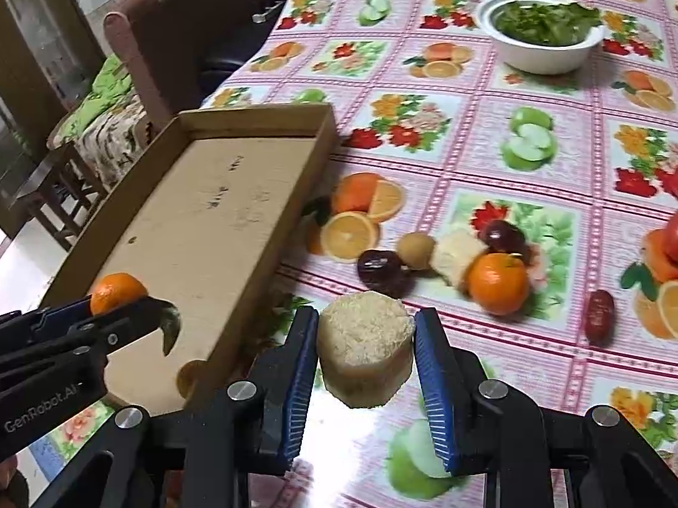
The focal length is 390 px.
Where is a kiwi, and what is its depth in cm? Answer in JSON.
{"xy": [414, 250], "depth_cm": 23.7}
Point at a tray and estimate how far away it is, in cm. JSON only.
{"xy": [209, 226], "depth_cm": 31.4}
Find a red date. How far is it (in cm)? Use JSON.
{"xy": [600, 315], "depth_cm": 17.9}
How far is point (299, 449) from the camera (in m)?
0.073
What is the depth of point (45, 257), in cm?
171.7
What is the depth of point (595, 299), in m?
0.187
